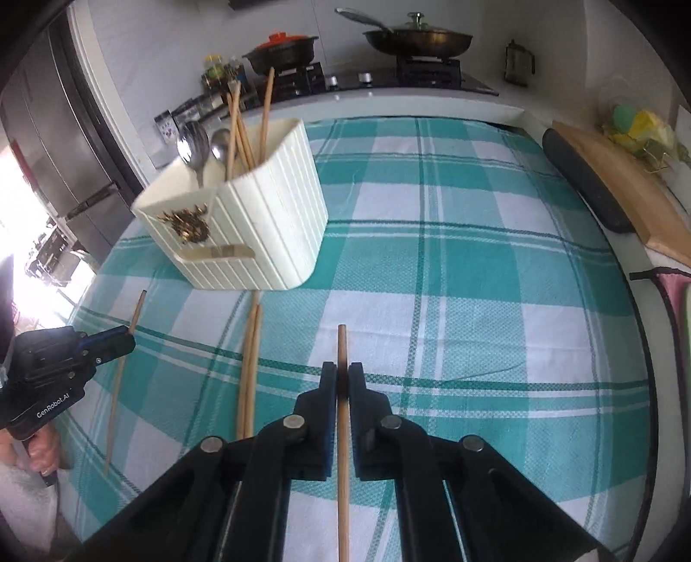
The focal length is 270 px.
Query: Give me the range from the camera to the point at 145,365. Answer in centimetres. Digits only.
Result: 23.3
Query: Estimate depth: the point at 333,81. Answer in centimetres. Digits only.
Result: 51.0
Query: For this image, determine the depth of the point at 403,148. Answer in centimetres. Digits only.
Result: 37.9
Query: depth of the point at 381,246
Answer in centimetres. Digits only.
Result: 26.4
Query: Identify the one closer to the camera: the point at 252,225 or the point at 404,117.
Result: point at 252,225
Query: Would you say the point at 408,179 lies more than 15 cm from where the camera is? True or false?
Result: true
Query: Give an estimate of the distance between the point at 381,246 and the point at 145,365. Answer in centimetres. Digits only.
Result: 29.3
